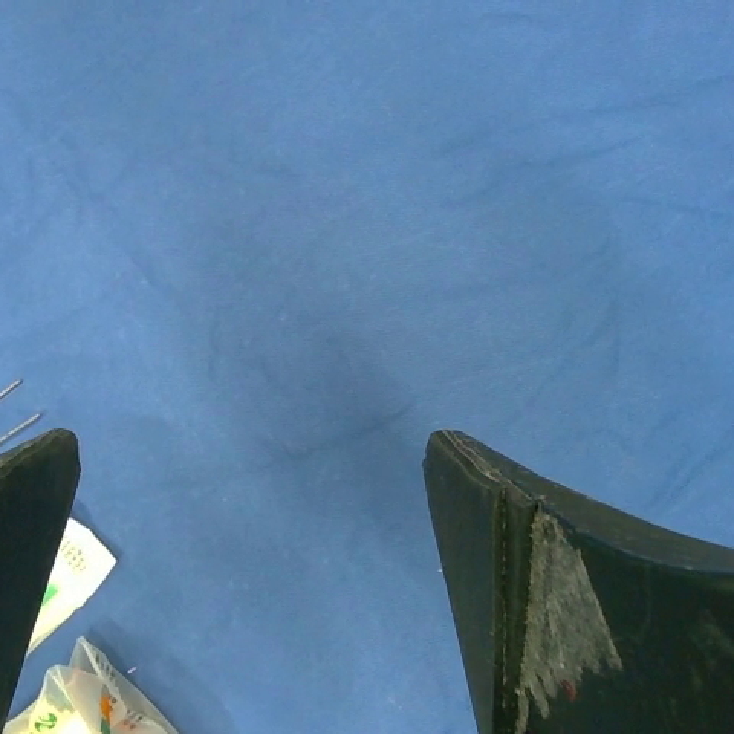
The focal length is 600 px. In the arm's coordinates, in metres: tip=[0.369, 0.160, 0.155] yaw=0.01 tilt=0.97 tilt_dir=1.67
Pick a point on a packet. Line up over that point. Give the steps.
Packet: at (86, 696)
Where the gripper would land: (294, 433)
Offset right in the picture ≈ -0.086 m
Offset up in the picture ≈ -0.110 m
Picture right, in the arm's axes = (cos(yaw), sin(yaw)) = (cos(0.01), sin(0.01)) = (1.000, 0.010)
Picture up, in the arm's axes = (-sin(yaw), cos(yaw)) = (-0.010, 1.000)
Move = offset right × picture right + offset up × picture up = -0.086 × (1.000, 0.010) + (-0.110) × (-0.010, 1.000) = (-0.085, -0.111) m
Target = tip + move = (0.369, 0.160) + (-0.085, -0.111) = (0.284, 0.049) m
Length of the move = √((-0.085)² + (-0.111)²) = 0.140 m
Lined up already (within 0.02 m)? 0.140 ≥ 0.02, so no
